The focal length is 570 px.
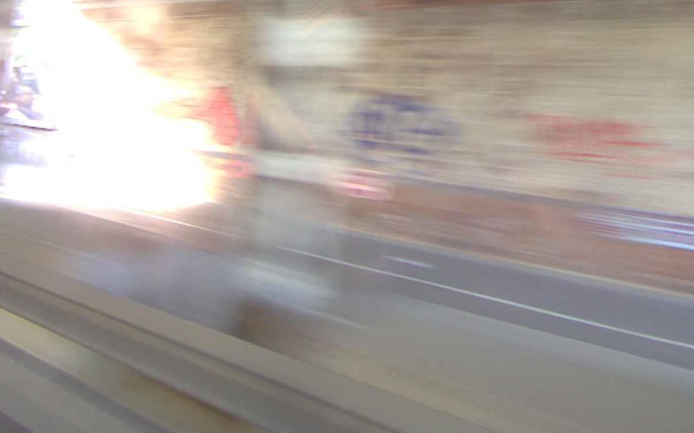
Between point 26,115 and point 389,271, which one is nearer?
point 389,271

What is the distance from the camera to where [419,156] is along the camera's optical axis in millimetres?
9565

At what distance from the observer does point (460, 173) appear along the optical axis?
359 inches

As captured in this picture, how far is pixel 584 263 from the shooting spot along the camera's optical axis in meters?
7.87

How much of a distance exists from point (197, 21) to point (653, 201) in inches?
394

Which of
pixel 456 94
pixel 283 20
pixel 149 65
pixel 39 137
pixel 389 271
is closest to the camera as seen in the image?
pixel 283 20

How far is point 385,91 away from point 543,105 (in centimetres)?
286

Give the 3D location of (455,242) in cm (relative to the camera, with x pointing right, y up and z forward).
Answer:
(174, -40, 903)

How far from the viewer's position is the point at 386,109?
392 inches

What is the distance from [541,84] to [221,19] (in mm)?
7225

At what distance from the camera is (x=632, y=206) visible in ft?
24.9

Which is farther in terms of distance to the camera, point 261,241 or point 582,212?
point 582,212

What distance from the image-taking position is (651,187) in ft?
24.4

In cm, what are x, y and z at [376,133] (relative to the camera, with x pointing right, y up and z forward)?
(53, 141, 1009)

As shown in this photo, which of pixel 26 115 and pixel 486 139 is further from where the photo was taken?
pixel 26 115

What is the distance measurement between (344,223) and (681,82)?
5794 millimetres

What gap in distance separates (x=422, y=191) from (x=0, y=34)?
611 cm

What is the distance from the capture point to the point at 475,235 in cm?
884

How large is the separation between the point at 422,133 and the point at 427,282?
11.8 feet

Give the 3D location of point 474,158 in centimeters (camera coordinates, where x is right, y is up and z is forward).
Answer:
(204, 89, 898)

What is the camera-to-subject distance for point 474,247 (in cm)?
887

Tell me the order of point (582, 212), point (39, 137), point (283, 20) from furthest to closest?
point (39, 137) → point (582, 212) → point (283, 20)

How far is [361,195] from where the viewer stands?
1010cm
